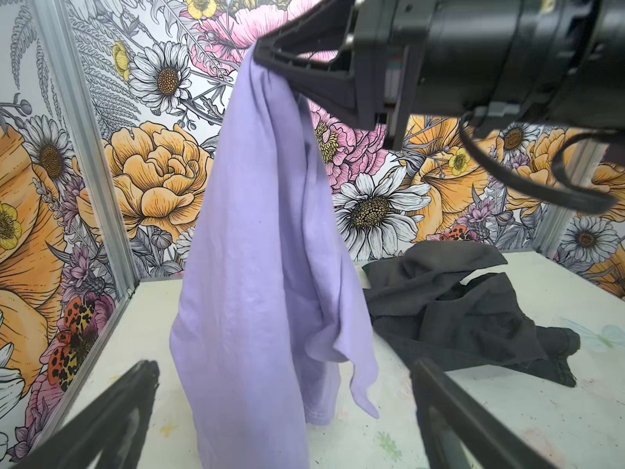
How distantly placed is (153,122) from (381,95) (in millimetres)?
555

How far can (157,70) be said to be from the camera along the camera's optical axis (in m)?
0.483

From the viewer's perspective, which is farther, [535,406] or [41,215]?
[535,406]

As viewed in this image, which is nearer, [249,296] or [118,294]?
[249,296]

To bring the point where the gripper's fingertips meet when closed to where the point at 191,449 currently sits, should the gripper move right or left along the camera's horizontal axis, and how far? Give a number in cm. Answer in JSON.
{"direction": "left", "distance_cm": 15.0}

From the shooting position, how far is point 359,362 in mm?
197

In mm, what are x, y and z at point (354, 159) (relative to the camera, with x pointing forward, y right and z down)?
(651, 98, -171)

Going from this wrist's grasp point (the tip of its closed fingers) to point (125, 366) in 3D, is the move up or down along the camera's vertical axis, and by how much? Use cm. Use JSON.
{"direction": "down", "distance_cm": 16.4}

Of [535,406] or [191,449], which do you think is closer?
[191,449]

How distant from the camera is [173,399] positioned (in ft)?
1.278

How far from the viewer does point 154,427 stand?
35.6 cm

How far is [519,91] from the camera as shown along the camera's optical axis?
124mm

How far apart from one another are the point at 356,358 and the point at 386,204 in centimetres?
57.5

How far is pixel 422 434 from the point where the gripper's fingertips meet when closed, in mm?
50

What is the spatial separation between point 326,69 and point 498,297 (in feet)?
1.697

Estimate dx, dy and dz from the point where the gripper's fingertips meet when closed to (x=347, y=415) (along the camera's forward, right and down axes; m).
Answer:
(0.303, 0.060, 0.198)

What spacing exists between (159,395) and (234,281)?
1.222ft

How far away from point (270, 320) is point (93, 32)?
61.2cm

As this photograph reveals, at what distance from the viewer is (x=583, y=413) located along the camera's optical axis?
437mm

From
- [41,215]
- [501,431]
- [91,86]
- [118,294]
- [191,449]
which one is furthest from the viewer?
[118,294]

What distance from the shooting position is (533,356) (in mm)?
423

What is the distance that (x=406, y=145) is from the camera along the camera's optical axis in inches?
26.21

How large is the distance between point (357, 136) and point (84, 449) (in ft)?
2.126

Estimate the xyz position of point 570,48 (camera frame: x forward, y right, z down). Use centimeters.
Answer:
(11.4, 10.1, -6.9)

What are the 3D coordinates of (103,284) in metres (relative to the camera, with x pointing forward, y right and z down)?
(0.550, -0.472, 0.106)

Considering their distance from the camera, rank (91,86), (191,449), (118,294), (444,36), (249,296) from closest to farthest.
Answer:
(444,36), (249,296), (191,449), (91,86), (118,294)

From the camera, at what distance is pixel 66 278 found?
1.432 ft
